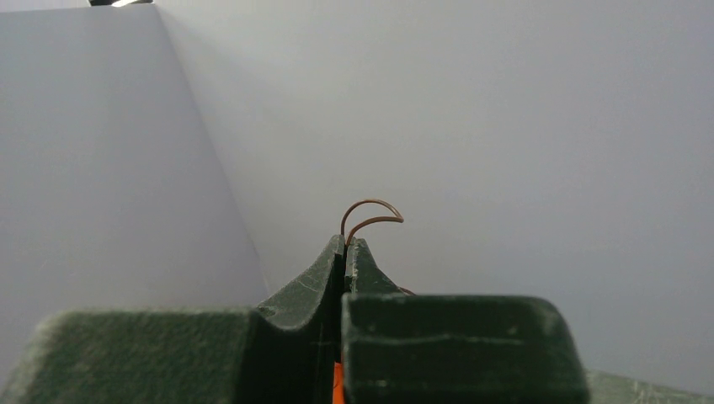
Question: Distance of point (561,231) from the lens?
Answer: 25.9 in.

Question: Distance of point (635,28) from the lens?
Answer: 19.0 in.

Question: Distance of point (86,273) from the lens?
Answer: 28.4 in.

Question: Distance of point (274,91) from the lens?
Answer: 31.9 in.

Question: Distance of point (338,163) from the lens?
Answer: 32.4 in.

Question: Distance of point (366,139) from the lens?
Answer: 29.9 in.

